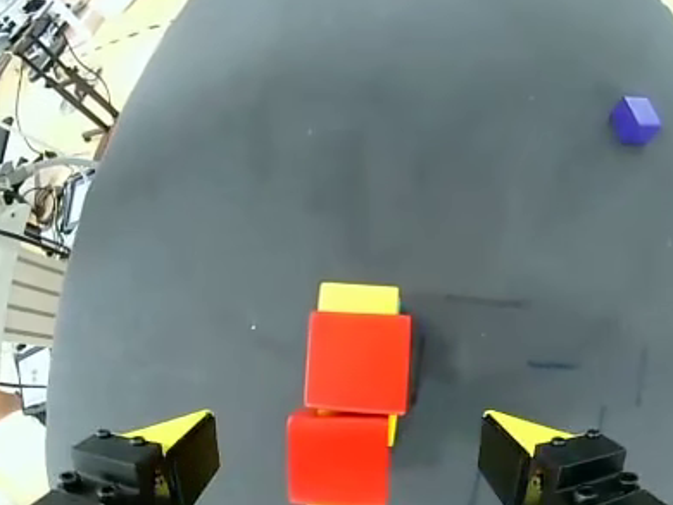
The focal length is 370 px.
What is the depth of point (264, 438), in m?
0.22
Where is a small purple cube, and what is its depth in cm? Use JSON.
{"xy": [635, 121], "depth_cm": 20.4}
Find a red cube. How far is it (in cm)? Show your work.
Location: (359, 352)
Opposite edges: (308, 360), (409, 366)
Size in the image = sqrt((409 - 308)**2 + (366 - 360)**2) = 101 px
Real size ~ 3.0 cm
Distance from the camera = focal length * real size / size in the image = 370 * 3.0 / 101 = 11.0 cm
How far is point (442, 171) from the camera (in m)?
0.24
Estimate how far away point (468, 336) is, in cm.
21.7
